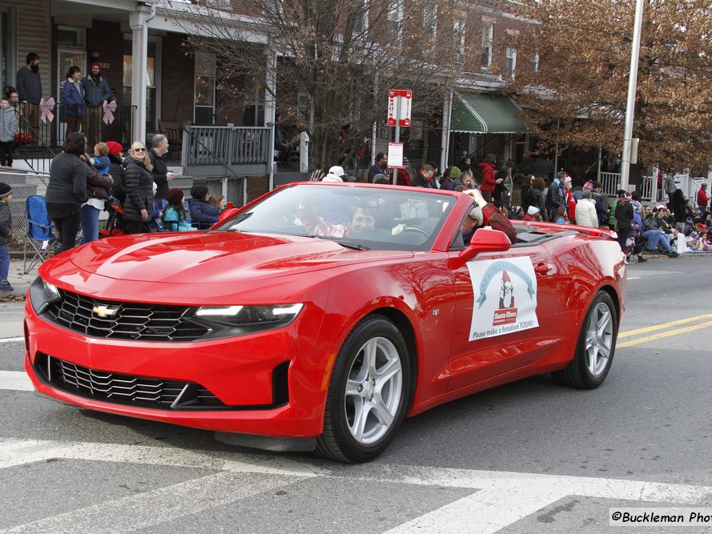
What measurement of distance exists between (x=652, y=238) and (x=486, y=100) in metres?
10.1

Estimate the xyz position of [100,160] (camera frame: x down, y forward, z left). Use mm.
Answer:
(-1468, 12511, 3519)

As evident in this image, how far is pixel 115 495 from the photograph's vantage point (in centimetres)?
429

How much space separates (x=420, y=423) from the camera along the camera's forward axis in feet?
19.5

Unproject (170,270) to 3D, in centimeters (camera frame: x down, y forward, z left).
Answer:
(2, 473, 96)

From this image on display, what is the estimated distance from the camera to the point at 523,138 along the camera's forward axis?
3729 centimetres

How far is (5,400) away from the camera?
5835mm

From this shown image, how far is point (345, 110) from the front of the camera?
63.1 ft

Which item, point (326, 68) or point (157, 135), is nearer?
point (157, 135)

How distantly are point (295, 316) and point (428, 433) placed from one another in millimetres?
1692

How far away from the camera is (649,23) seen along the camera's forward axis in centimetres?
2928

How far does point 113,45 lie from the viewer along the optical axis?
22315 millimetres

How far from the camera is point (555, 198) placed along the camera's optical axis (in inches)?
863

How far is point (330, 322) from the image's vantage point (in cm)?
457

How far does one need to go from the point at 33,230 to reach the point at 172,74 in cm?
1247

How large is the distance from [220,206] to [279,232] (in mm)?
8699

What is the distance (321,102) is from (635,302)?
8459mm

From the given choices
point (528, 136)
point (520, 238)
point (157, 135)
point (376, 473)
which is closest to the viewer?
point (376, 473)

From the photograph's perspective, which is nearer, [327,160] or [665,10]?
[327,160]

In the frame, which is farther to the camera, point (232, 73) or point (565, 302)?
point (232, 73)

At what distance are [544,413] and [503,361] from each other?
2.14 ft

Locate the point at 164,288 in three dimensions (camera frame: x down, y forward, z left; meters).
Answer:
(0.11, 4.54, 0.96)

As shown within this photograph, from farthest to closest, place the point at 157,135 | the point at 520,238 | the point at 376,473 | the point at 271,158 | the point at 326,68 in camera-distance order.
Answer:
the point at 271,158, the point at 326,68, the point at 157,135, the point at 520,238, the point at 376,473
